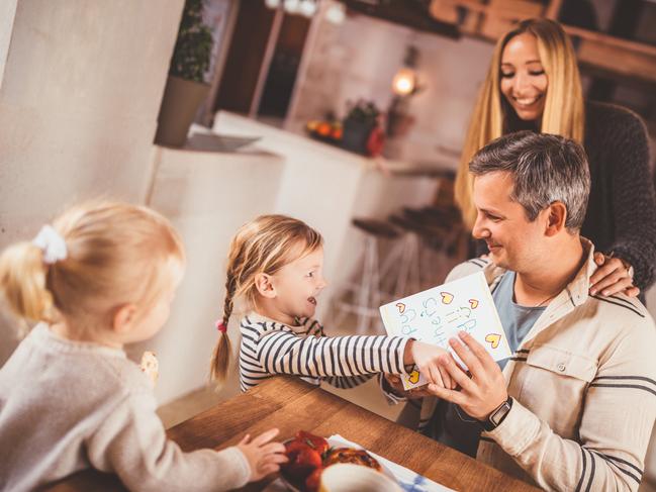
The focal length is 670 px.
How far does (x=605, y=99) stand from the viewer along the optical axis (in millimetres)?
7086

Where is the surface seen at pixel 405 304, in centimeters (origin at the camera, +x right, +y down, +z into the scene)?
(17, 13, 146)

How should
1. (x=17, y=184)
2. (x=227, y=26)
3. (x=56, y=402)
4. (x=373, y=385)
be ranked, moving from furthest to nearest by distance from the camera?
(x=227, y=26) → (x=373, y=385) → (x=17, y=184) → (x=56, y=402)

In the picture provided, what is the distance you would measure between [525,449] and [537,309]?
17.7 inches

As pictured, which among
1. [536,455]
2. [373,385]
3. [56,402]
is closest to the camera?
[56,402]

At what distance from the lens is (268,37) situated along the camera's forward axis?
7996 millimetres

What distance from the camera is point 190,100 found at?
2590 millimetres

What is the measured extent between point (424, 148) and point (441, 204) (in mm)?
1821

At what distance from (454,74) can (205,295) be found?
6.40 meters

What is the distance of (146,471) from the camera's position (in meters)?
0.94

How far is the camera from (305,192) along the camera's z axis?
4641 millimetres

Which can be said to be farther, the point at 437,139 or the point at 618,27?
the point at 437,139

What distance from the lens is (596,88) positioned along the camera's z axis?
7203mm

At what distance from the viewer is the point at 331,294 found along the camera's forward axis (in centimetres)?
493

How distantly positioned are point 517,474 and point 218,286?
2110mm

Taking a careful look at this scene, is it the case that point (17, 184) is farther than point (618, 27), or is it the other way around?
point (618, 27)

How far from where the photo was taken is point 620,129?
211cm

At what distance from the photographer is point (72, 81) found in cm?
193

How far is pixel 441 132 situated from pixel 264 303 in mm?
7620

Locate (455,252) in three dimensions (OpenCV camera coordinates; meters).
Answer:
(1.44, 0.07, 7.53)

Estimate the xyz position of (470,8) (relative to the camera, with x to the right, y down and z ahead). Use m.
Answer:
(1.17, -1.95, 5.47)

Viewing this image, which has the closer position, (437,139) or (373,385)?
(373,385)

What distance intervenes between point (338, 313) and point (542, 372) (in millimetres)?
3786
